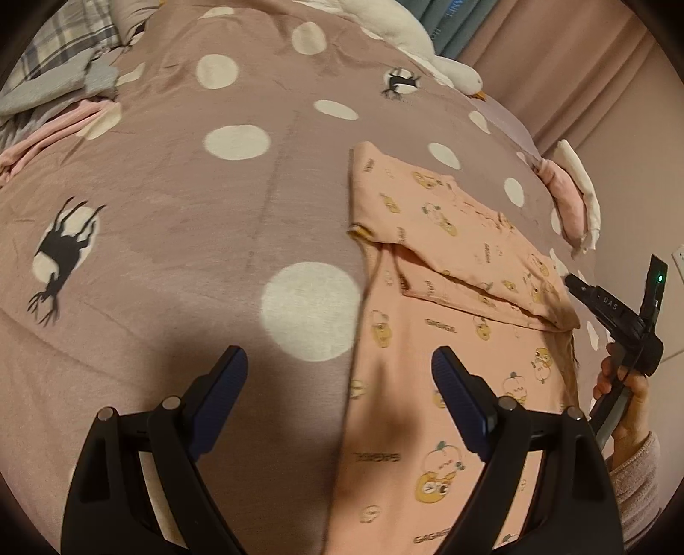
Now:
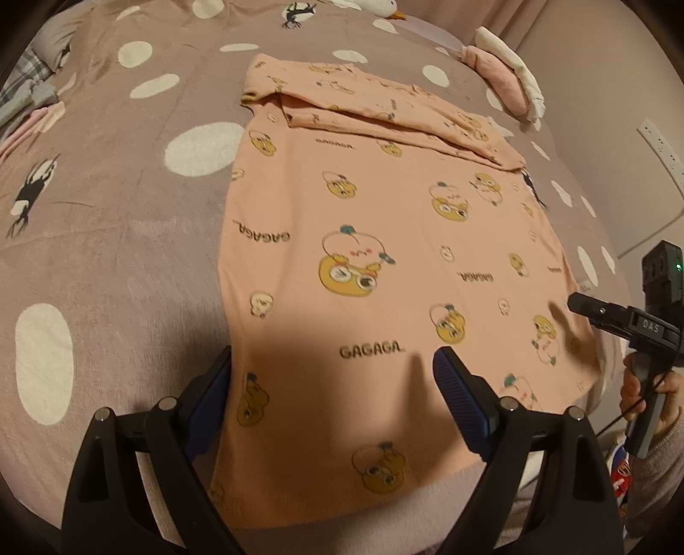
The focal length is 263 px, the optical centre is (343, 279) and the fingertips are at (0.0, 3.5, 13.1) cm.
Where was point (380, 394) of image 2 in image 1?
out of view
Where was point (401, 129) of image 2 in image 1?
[493, 298]
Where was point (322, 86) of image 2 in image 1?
[428, 216]
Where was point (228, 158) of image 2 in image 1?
[342, 341]
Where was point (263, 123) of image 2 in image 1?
[381, 292]
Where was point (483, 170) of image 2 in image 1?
[543, 342]
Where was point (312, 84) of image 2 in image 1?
[419, 212]
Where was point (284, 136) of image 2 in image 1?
[397, 309]
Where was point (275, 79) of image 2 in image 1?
[388, 201]
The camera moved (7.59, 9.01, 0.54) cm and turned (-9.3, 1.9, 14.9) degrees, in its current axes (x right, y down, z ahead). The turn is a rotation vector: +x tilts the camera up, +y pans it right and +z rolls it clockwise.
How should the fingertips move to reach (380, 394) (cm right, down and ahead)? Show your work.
Same point in image 1: out of view, so can't triangulate
Depth ~ 10.6 cm
Right of the camera ~ 1.6 cm
Down from the camera ~ 5.0 cm
Offset = (right, down, depth) - fingertips = (1.6, 5.0, 10.6) - (0.0, 3.5, 13.1) = (1.6, 1.5, -2.5) cm
If I closed now, would that point be between the fingertips? maybe
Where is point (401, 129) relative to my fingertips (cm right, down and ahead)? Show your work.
Same point in image 1: (493, 298)
Lens distortion: too large to triangulate
Depth ~ 21.9 cm
Right of the camera ~ 5.6 cm
Down from the camera ~ -14.4 cm
Offset = (right, down, depth) - fingertips = (5.6, -14.4, 21.9) - (0.0, 3.5, 13.1) = (5.6, -17.9, 8.8) cm
If I closed now, would that point be between the fingertips? no
